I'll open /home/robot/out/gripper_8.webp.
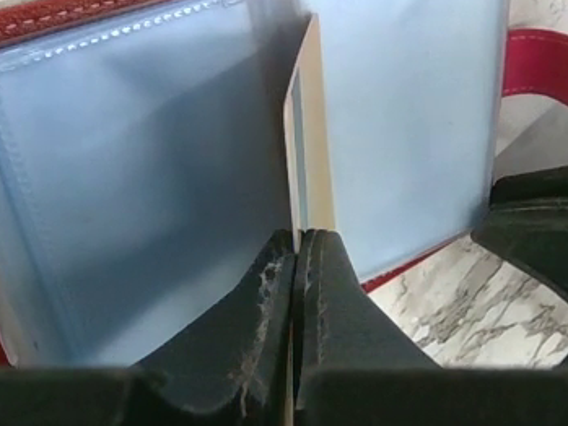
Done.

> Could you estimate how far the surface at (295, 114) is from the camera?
15.6 cm
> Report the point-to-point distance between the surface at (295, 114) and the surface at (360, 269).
6.2 cm
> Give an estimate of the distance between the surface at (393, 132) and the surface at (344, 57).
2.7 cm
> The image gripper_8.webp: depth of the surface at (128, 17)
13.7 cm
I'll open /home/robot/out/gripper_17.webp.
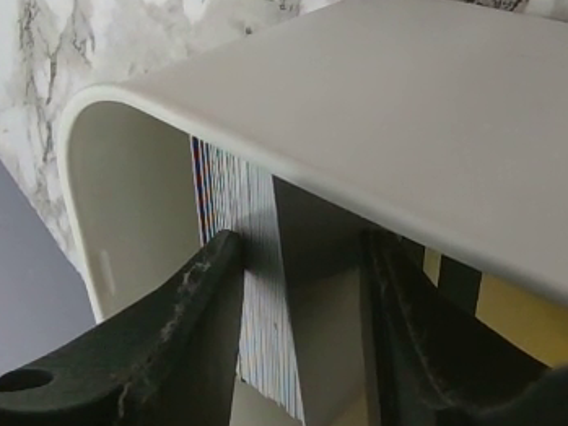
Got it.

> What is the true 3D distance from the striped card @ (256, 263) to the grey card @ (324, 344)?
2.3 cm
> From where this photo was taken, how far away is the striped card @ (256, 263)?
13.8 cm
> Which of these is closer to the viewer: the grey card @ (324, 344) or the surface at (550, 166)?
The surface at (550, 166)
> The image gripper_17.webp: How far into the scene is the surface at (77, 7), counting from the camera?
26.7 cm
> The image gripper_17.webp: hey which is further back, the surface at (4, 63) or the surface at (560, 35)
The surface at (4, 63)
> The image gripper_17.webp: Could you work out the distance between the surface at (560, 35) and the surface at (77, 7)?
19.6 cm
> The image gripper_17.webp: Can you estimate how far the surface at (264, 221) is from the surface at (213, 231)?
2.0 cm
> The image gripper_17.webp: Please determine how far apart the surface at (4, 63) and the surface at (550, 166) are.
30.7 cm
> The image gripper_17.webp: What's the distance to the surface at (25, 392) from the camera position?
7.0 cm
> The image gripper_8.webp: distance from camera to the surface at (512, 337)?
27.6 cm
